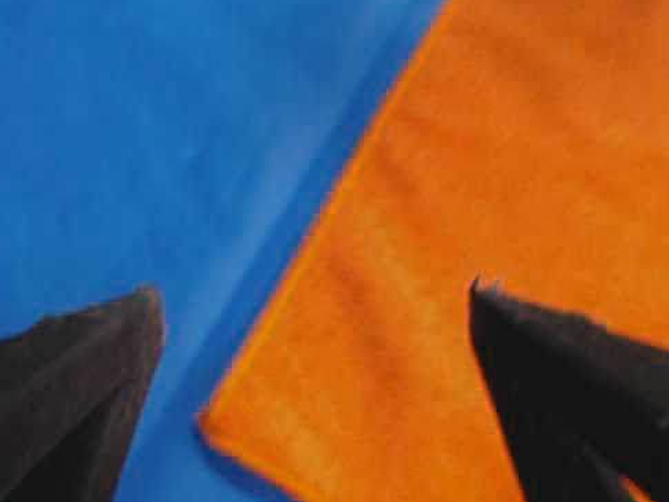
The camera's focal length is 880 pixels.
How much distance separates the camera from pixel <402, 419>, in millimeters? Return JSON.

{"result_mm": 282}

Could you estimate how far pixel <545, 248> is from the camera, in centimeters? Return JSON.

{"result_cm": 32.3}

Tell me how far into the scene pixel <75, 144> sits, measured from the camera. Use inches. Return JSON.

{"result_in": 12.7}

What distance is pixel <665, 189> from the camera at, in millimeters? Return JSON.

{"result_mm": 345}

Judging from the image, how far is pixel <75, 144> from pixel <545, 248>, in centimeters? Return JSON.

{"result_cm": 17.7}

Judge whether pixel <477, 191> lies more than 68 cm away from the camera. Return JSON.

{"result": false}

